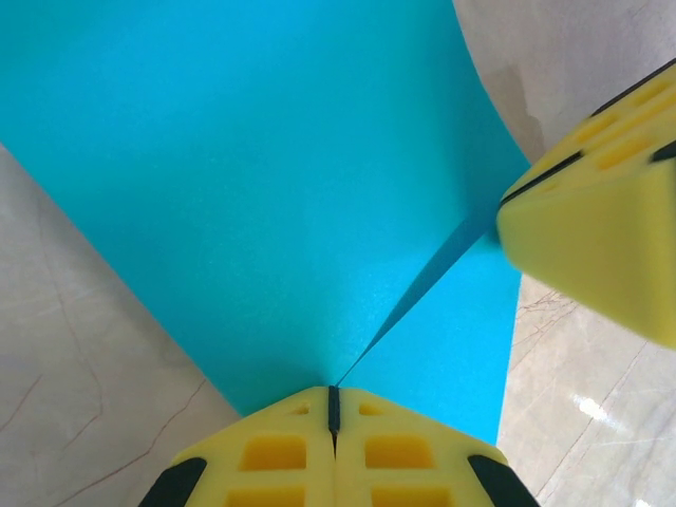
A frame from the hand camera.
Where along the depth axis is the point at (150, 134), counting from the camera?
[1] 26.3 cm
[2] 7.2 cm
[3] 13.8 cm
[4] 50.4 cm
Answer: [2]
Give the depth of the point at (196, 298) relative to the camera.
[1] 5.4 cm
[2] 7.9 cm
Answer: [2]
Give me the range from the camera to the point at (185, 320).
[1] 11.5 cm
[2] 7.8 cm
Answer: [2]
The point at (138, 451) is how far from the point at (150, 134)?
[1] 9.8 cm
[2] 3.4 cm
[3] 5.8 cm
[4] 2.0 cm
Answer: [3]
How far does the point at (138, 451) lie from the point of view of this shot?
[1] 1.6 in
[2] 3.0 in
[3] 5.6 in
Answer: [2]
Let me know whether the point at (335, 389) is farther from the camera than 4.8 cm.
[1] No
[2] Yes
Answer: [2]
